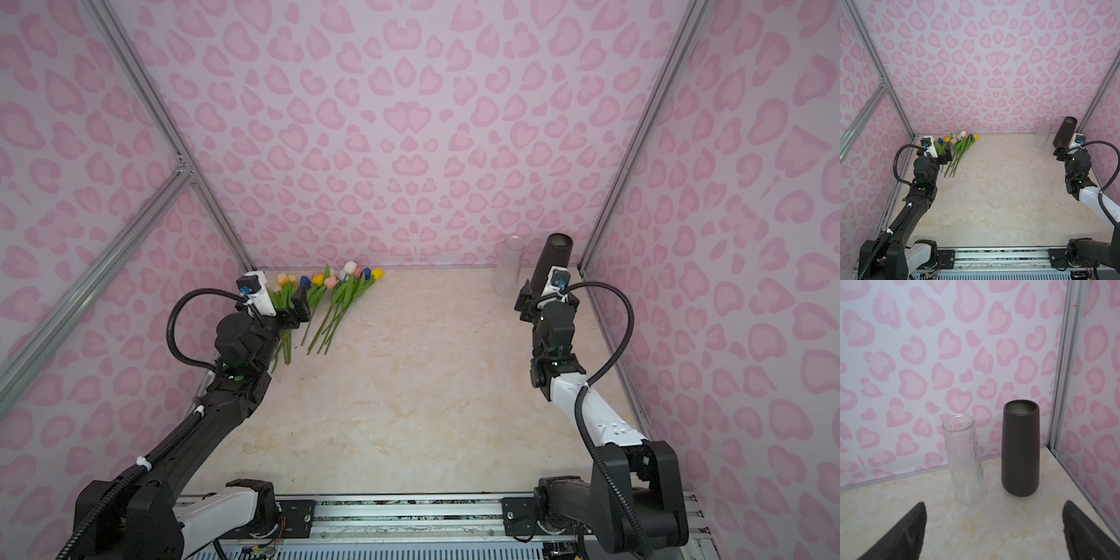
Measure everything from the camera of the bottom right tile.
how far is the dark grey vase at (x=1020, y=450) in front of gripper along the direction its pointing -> 201 mm.
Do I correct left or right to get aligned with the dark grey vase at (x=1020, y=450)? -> Right.
